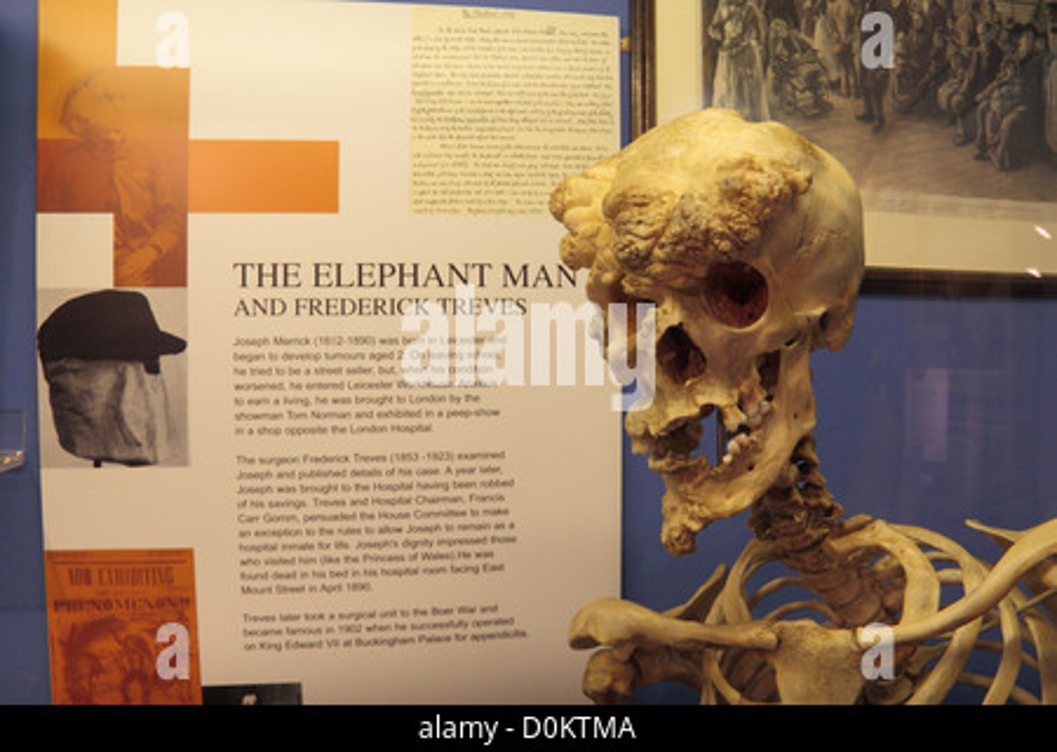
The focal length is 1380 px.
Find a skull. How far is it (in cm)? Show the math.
Location: (722, 297)
Endpoints: (712, 109), (731, 513)
Size in pixels = √((731 - 712)² + (513 - 109)²) = 404 px
Real size ≈ 24.0 cm
Depth = focal length · real size / size in pixels = 1380 · 24.0 / 404 = 82.0 cm
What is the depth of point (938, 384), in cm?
97.6
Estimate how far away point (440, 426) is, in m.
0.986
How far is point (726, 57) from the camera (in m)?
0.999
